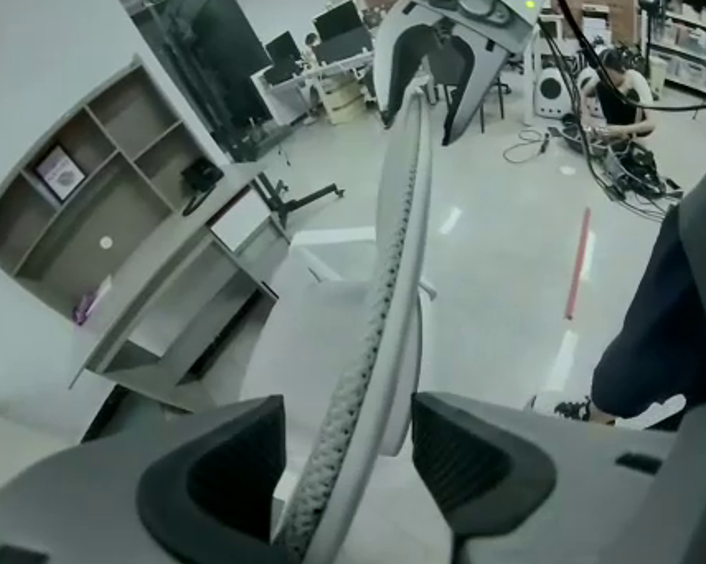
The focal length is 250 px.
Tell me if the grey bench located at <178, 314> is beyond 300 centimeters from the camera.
no
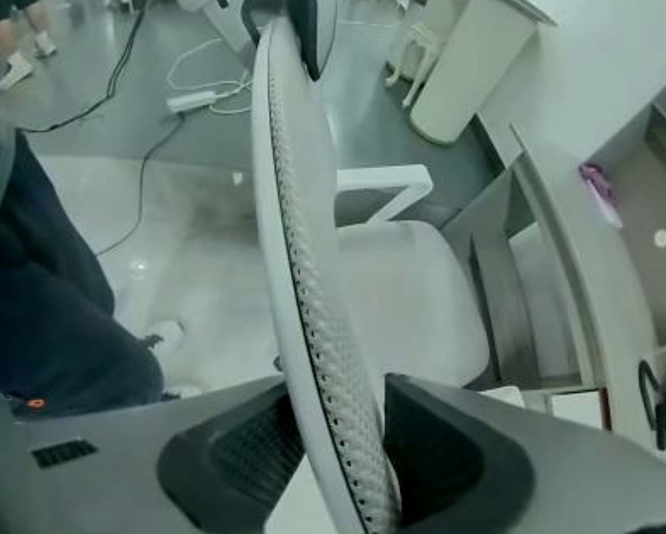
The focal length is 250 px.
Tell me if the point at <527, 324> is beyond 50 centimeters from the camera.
yes
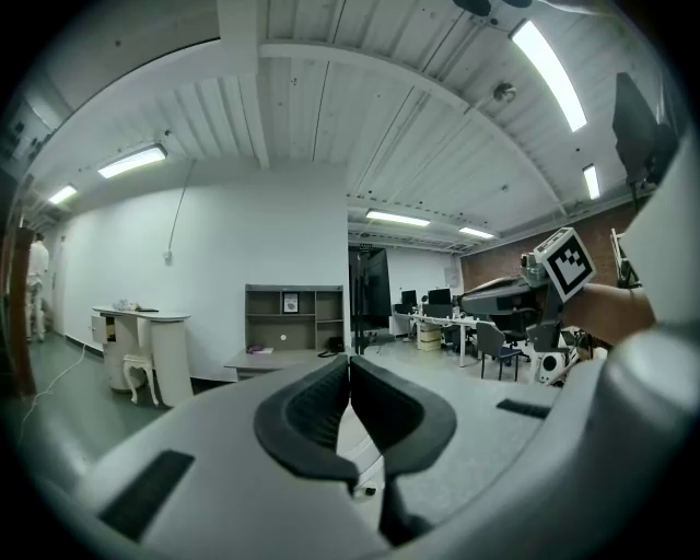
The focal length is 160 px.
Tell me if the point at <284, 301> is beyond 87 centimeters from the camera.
yes
